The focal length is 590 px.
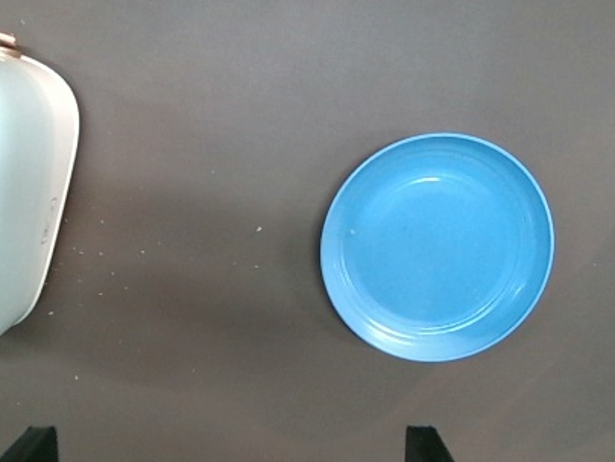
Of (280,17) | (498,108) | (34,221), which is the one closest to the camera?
(34,221)

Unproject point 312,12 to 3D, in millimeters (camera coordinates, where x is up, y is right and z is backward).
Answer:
(180, 3, -481)

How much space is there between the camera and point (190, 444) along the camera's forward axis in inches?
21.70

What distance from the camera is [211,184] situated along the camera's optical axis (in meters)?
0.502

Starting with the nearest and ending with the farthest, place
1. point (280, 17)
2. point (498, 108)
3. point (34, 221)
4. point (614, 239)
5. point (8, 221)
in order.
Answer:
point (8, 221) < point (34, 221) < point (280, 17) < point (498, 108) < point (614, 239)

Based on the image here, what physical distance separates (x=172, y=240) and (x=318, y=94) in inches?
6.99

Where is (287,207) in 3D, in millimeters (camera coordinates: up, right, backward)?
(21, -18, -513)

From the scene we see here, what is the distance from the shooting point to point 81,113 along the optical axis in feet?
1.572

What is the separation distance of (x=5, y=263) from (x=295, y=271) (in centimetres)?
23.9

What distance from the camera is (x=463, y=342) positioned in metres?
0.536

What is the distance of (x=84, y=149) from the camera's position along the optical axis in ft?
1.593

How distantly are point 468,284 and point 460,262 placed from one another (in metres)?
0.022

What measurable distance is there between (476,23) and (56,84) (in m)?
0.346

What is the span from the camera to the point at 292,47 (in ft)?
1.592

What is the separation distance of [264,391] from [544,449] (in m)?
0.278

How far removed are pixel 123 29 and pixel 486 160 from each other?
321mm

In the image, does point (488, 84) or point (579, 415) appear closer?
point (488, 84)

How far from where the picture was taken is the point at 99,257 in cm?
50.6

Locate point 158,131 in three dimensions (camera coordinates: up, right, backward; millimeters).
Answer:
(84, -126, -488)

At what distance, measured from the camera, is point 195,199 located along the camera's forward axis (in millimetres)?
504

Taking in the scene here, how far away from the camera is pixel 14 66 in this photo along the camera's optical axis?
381 millimetres

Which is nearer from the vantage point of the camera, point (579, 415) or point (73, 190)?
point (73, 190)
